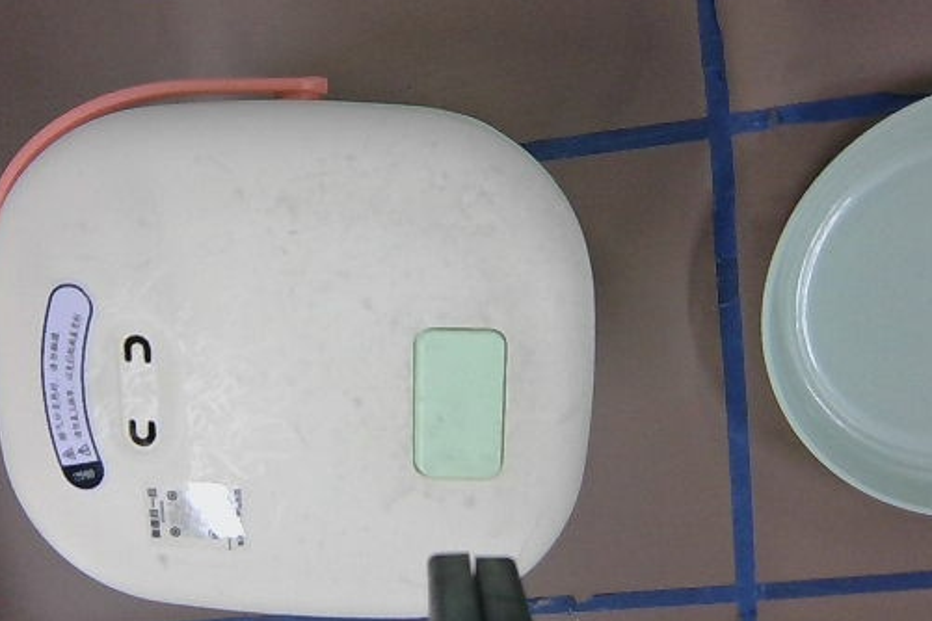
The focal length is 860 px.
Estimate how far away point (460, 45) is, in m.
0.402
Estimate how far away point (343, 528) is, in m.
0.259
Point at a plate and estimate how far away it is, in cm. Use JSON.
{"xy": [878, 315], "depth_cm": 40.0}
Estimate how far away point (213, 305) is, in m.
0.248
